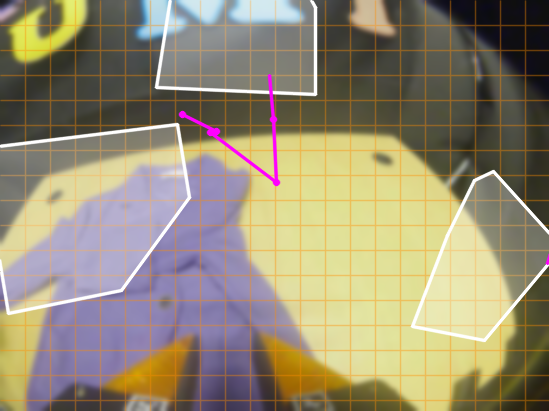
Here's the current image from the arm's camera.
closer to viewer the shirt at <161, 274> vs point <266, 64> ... The shirt at <161, 274>.
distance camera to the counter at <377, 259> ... 33.9 cm.
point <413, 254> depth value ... 34.9 cm.
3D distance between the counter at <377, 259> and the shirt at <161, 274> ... 31.7 cm.
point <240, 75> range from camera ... 48.2 cm.
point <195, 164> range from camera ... 50.1 cm.
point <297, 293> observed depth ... 29.1 cm.
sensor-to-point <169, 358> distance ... 9.0 cm.
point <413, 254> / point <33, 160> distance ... 100.5 cm.
